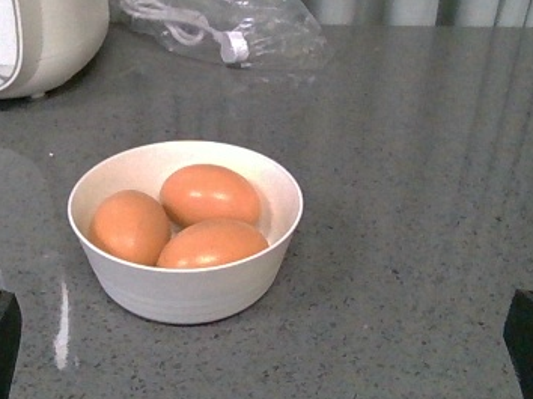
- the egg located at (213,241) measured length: 50 millimeters
